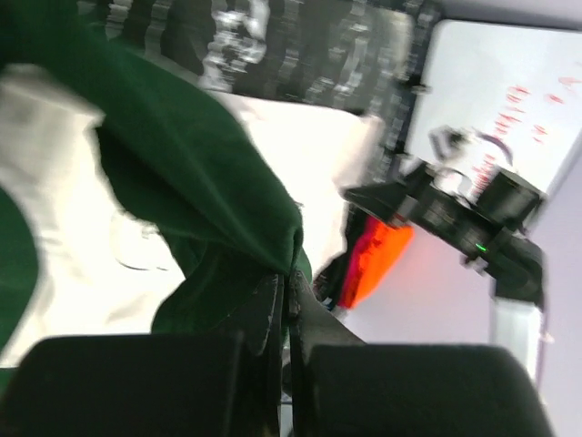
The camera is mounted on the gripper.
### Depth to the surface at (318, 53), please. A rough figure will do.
Somewhere near 40 cm.

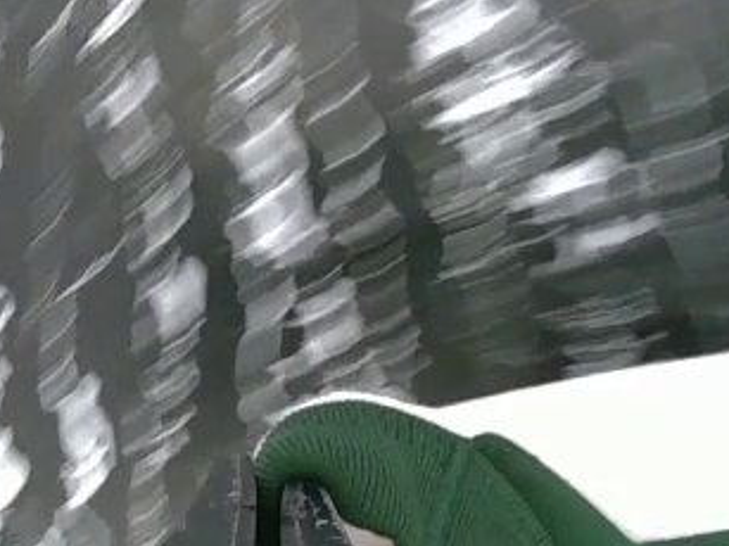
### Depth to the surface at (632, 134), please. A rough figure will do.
Somewhere near 40 cm.

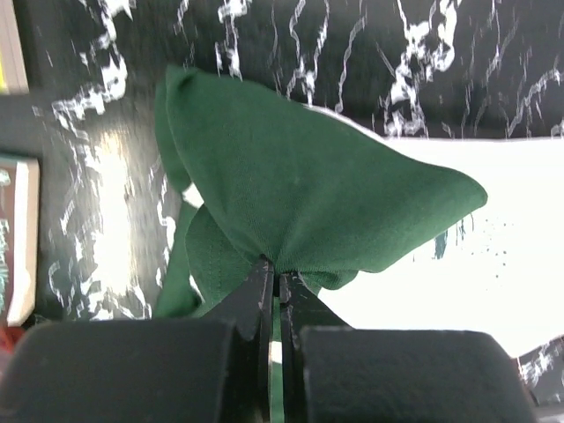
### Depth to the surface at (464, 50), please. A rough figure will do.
Somewhere near 32 cm.

